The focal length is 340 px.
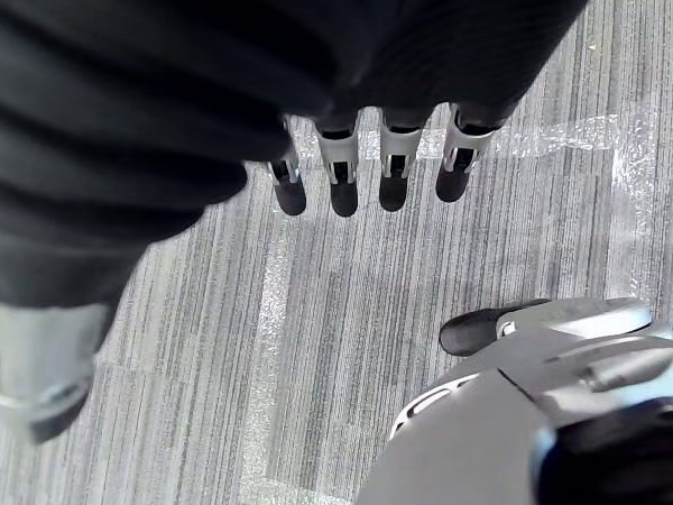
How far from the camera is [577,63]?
0.549 meters

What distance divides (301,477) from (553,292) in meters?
0.521

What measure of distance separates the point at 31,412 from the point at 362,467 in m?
0.569

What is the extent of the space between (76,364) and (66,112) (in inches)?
3.45

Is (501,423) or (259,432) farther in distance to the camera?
(259,432)

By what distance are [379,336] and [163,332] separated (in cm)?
44.1

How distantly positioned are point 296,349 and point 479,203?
1.329 feet

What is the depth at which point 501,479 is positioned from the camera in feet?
0.265

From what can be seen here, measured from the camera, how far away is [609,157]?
524 mm

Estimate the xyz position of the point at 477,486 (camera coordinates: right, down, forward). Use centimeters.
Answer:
(3.5, 5.8, 8.3)

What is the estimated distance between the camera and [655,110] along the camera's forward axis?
0.517 meters

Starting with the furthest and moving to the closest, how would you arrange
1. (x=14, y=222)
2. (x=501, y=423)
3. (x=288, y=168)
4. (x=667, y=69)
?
(x=667, y=69) > (x=288, y=168) > (x=501, y=423) > (x=14, y=222)

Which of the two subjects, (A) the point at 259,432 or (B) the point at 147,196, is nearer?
(B) the point at 147,196

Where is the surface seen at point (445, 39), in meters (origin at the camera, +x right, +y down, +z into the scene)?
(0.020, -0.040, 0.065)

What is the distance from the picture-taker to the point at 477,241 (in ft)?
1.821

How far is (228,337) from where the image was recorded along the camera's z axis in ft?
2.136

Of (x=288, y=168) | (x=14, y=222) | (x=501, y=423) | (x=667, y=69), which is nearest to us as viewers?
(x=14, y=222)

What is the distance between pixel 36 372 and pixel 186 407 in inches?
25.54

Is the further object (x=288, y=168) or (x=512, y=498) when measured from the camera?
(x=288, y=168)

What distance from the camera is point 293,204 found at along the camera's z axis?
0.541ft

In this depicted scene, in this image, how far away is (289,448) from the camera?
59.6 cm

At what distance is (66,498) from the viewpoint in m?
0.705

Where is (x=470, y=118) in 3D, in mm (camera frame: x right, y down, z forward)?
(42, -42, 109)
